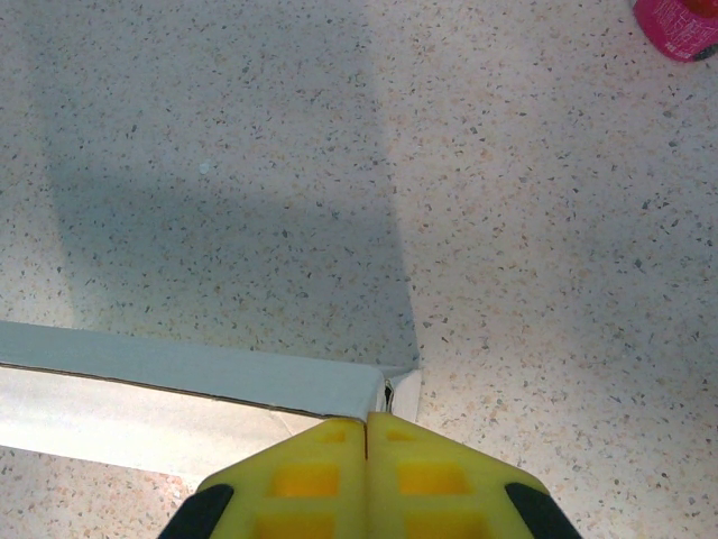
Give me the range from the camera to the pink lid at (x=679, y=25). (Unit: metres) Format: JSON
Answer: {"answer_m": 0.217}
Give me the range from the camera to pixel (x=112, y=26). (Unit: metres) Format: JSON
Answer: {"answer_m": 0.316}
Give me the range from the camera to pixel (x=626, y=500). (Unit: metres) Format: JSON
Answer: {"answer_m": 0.202}
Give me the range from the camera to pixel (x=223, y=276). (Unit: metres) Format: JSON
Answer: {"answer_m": 0.262}
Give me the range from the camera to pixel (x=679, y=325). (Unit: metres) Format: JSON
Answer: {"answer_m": 0.212}
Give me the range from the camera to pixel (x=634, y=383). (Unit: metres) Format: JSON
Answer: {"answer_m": 0.211}
